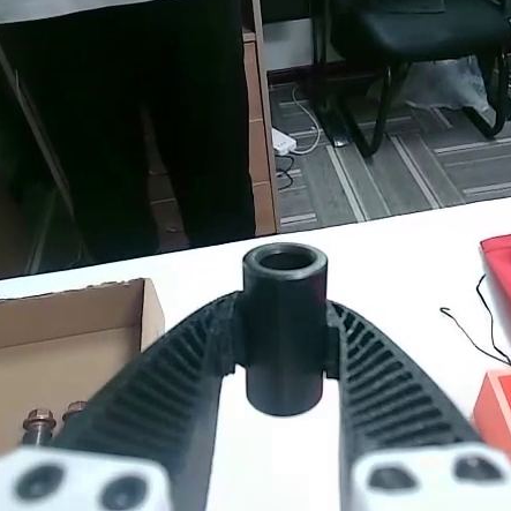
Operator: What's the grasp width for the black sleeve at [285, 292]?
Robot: Roughly 0.8 inches.
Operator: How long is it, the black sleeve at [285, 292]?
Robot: Roughly 1.9 inches.
